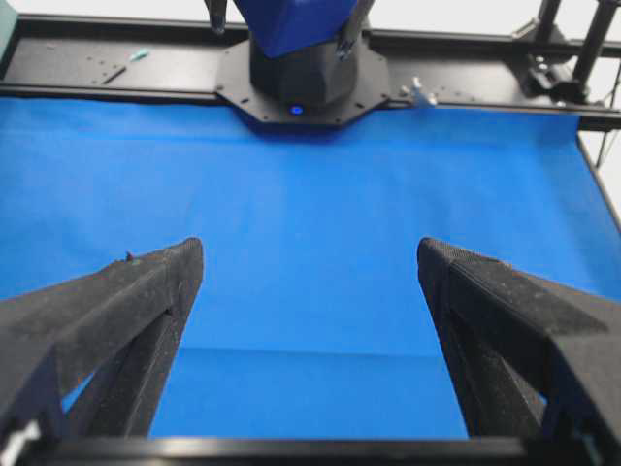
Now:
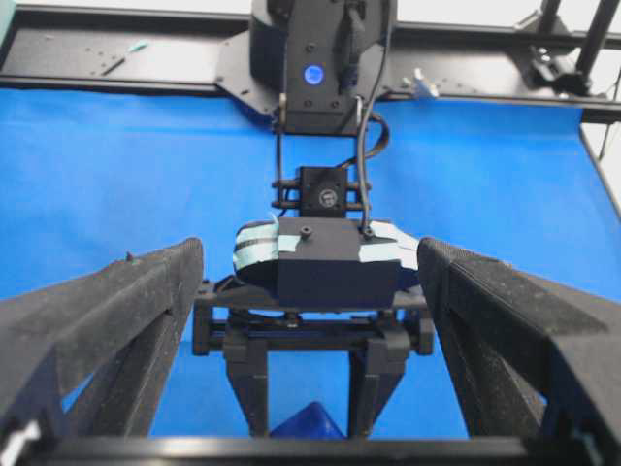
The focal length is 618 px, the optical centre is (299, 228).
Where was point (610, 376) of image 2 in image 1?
on the gripper
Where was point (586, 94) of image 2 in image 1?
[583, 102]
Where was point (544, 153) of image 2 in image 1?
[542, 161]
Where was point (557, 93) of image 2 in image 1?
[554, 101]
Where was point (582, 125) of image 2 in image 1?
[579, 133]
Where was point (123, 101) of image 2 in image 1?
[124, 109]
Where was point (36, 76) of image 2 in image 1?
[37, 84]
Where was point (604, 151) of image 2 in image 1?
[601, 159]
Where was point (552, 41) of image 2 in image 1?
[549, 49]
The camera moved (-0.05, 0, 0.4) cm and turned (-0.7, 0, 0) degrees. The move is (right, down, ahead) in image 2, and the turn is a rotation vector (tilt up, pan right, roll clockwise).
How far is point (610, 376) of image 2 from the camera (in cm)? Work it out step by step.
In image 1: it moves with the camera, so can't triangulate
Depth ≈ 8.7 cm
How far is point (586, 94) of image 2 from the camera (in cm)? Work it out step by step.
In image 1: (583, 102)
Lens distortion: small
With the camera's turn undone = (583, 102) rotated by (0.7, 0, 0) degrees = (584, 94)
Shift in x = 584 − 586 = -2 px, too small to triangulate
Depth ≈ 74.6 cm
